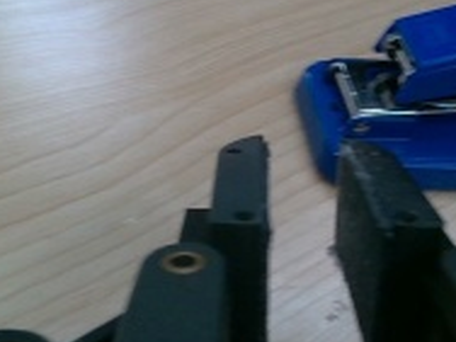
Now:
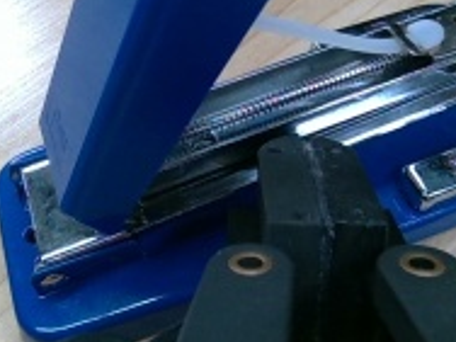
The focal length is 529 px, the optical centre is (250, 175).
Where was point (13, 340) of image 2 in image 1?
[303, 165]
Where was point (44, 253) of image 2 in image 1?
[362, 109]
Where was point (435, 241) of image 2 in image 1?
out of view
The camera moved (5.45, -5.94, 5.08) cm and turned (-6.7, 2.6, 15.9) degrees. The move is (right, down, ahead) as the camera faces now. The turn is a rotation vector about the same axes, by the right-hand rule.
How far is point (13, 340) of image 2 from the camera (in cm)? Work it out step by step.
In image 1: (303, 165)
Lens distortion: small
With the camera's turn undone = (303, 165) rotated by (6.7, -2.6, -15.9) degrees = (266, 93)
Disparity in x = 266 - 13 = 253 px
Pixels from centre = 266 - 250 = 16 px
Depth = (focal length · move right - pixels from centre · move ahead) / disparity = (529 · 5.45 - 16 · 5.08) / 253 = (2883.05 - 81.28) / 253 = 2801.77 / 253 = 11.1 cm
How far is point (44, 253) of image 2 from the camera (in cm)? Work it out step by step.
In image 1: (362, 109)
Lens distortion: small
With the camera's turn undone = (362, 109) rotated by (6.7, -2.6, -15.9) degrees = (309, 21)
Disparity in x = 309 - 44 = 265 px
Pixels from centre = 309 - 250 = 59 px
Depth = (focal length · move right - pixels from centre · move ahead) / disparity = (529 · 5.45 - 59 · 5.08) / 265 = (2883.05 - 299.72) / 265 = 2583.33 / 265 = 9.7 cm
